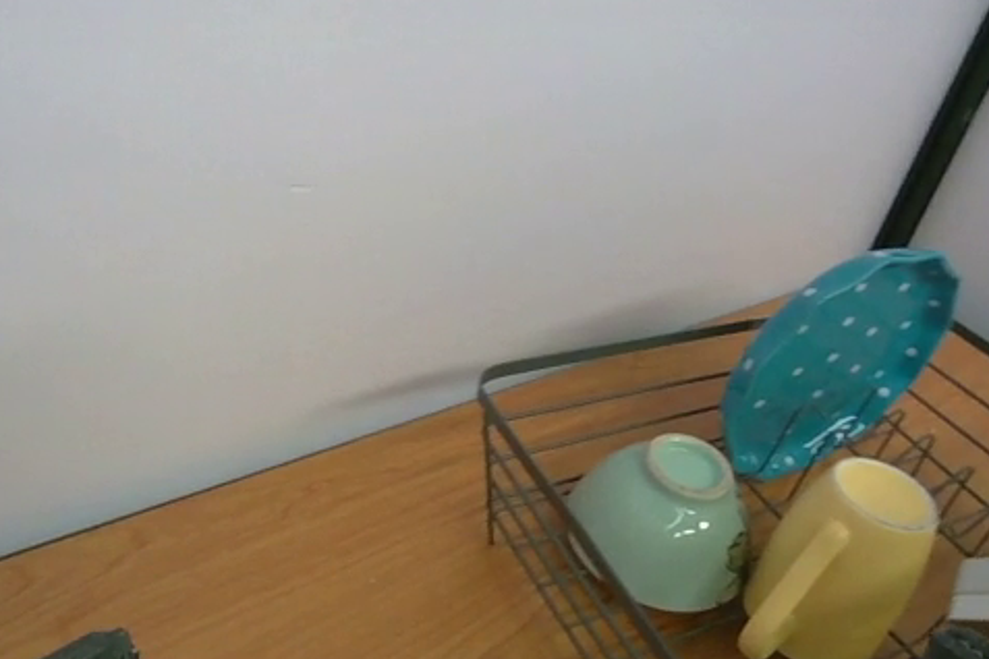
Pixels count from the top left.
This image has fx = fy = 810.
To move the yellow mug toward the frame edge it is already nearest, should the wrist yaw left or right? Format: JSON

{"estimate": "left"}

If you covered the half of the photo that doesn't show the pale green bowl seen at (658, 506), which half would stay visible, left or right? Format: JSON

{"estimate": "right"}

